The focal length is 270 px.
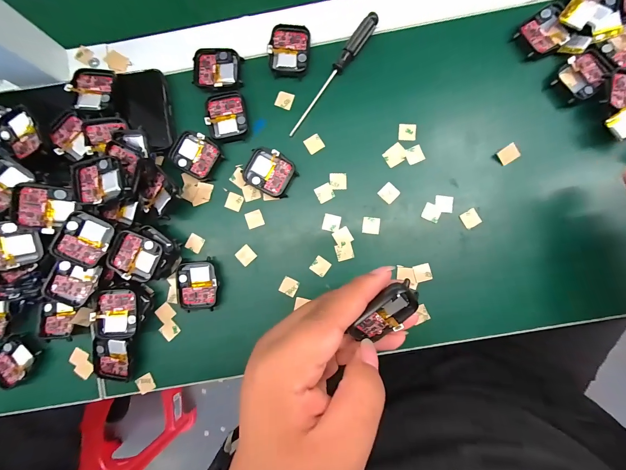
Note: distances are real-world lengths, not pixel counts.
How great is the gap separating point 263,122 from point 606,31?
0.313 metres

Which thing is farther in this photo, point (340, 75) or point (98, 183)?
point (340, 75)

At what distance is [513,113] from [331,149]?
0.570 feet

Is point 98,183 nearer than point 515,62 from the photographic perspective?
Yes

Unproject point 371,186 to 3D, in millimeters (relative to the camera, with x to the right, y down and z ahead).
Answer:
(55, -46, 257)

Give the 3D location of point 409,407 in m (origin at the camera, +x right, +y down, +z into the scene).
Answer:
(0.091, 0.161, 0.257)

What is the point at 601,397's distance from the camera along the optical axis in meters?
0.404

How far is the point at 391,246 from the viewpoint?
257 millimetres

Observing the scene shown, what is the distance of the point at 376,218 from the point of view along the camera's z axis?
10.08 inches

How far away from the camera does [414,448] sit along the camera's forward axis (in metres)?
0.223

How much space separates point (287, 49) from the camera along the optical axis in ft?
0.844

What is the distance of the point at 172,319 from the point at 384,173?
24.3cm

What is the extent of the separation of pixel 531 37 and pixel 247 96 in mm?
264

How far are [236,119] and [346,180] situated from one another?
0.119 m

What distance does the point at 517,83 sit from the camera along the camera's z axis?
25.6cm

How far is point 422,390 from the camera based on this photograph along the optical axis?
28.3 centimetres

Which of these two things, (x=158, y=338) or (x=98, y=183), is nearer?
(x=98, y=183)

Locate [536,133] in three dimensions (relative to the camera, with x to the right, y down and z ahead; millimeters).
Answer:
(211, -96, 258)

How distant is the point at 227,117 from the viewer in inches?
10.17

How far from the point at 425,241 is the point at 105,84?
0.327 m

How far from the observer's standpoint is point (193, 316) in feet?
0.856
